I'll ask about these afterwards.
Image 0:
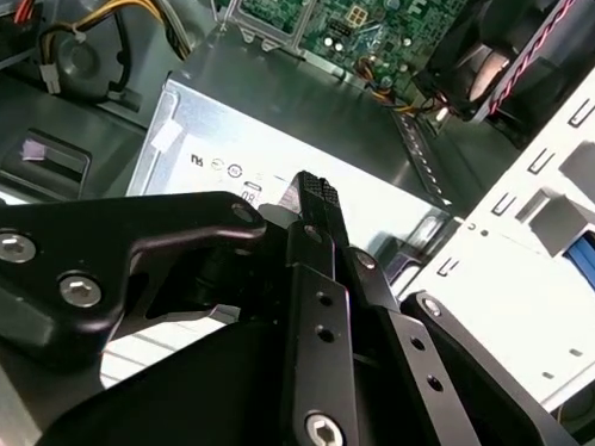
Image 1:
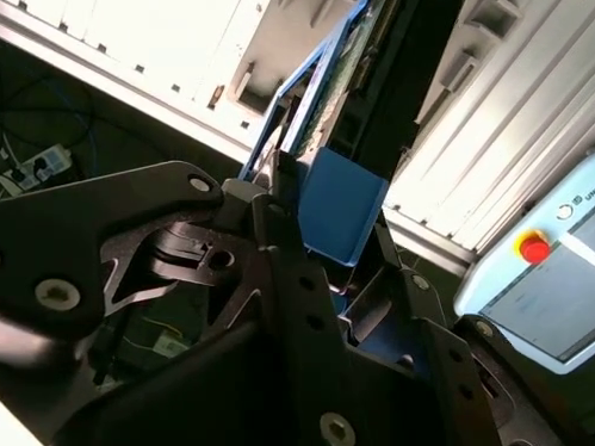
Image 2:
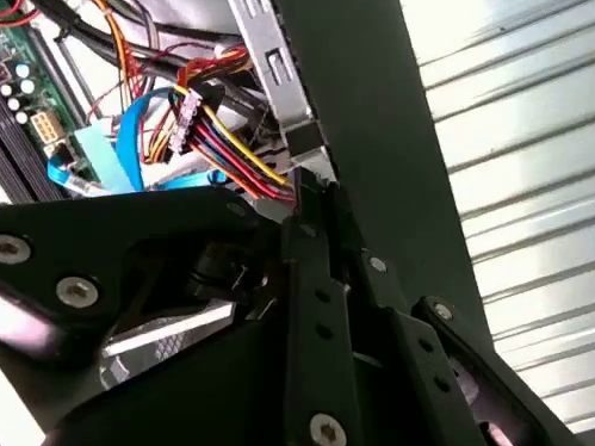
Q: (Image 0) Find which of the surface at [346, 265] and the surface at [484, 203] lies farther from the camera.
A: surface at [484, 203]
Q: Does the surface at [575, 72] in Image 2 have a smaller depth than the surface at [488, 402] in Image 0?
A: no
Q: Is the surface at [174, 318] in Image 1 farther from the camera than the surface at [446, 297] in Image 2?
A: yes
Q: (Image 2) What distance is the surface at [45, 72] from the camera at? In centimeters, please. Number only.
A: 30.3
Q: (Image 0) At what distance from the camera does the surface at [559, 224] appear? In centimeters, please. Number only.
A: 38.0
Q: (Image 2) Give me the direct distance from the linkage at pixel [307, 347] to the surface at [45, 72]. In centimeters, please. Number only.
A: 30.3
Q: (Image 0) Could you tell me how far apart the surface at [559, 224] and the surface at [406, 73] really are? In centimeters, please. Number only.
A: 17.9
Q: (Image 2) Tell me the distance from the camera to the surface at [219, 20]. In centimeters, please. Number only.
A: 30.7
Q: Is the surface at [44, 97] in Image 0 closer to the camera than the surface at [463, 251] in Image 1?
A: yes
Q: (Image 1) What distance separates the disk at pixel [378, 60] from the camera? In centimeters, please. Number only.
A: 14.2
